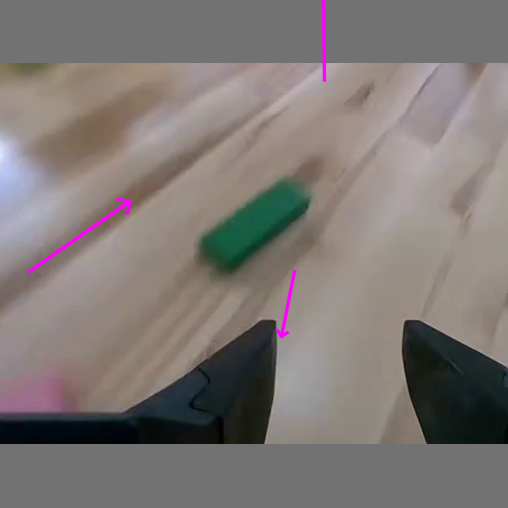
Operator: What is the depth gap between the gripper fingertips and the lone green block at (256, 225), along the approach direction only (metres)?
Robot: 0.123 meters.
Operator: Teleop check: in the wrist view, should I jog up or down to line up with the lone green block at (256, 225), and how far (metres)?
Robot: Up 0.005 meters.
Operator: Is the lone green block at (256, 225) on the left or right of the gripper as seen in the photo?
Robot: Left.
